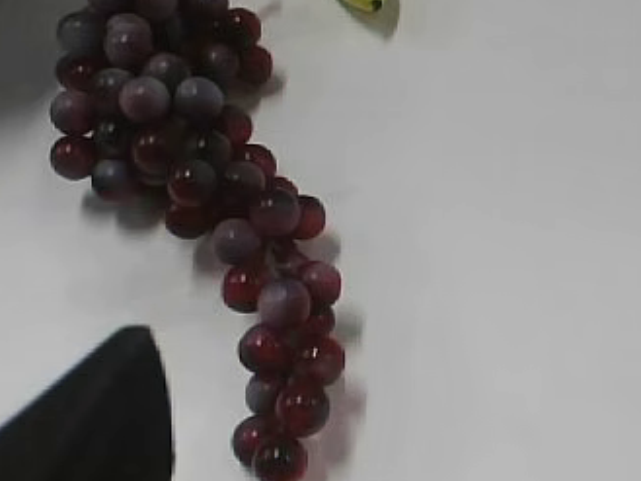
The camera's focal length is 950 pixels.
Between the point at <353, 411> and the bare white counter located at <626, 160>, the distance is 162 mm.
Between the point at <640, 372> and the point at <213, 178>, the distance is 173 mm.
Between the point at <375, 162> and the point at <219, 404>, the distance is 122 mm.
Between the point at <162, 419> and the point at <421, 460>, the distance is 230 mm.
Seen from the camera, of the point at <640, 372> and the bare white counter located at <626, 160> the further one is the bare white counter located at <626, 160>.
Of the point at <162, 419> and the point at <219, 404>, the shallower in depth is the point at <162, 419>.
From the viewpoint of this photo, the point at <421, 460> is 337 mm away.
